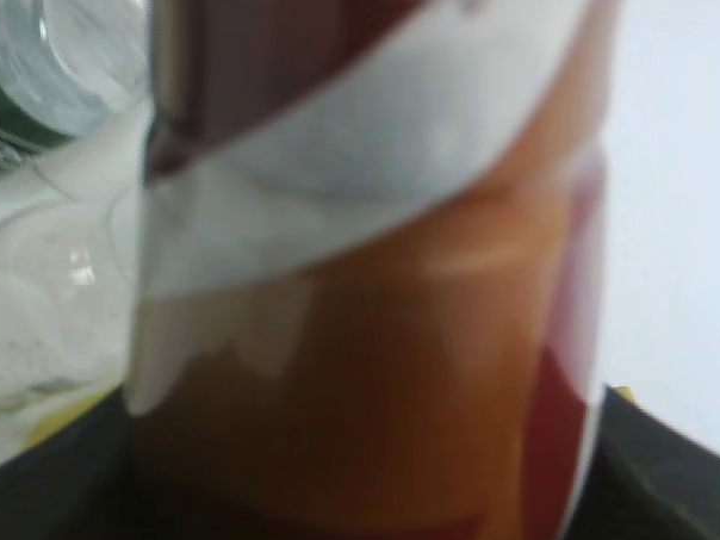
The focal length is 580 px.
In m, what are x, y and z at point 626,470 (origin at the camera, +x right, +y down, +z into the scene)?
(0.031, 0.023, 0.070)

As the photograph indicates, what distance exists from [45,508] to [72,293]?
0.357 feet

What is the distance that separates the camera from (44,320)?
0.154 m

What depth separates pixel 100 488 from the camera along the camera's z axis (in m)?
0.068

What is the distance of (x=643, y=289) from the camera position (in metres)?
0.374

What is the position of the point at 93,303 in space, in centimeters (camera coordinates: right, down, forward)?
(-7.4, 0.9, 16.4)

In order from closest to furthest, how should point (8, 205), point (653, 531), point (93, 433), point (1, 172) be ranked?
1. point (653, 531)
2. point (93, 433)
3. point (1, 172)
4. point (8, 205)

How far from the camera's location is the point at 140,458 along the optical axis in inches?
2.96

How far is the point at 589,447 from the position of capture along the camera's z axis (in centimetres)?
7.6

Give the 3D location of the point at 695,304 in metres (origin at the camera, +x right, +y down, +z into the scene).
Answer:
(0.211, 0.022, 0.371)

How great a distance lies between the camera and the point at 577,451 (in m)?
0.077

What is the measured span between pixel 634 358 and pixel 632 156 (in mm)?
132

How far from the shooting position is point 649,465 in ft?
0.235

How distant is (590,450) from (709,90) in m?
0.409

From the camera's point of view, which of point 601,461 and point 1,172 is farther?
point 1,172

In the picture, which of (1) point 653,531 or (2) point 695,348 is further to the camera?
(2) point 695,348

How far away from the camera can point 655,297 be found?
0.373 meters

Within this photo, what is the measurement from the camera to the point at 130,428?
0.266ft

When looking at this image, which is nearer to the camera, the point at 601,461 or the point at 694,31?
the point at 601,461

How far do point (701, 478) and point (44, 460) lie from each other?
78 mm

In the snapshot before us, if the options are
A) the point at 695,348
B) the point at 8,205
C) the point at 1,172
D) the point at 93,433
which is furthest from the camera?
the point at 695,348

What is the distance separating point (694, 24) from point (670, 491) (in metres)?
0.437

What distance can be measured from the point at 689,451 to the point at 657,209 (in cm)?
34.7
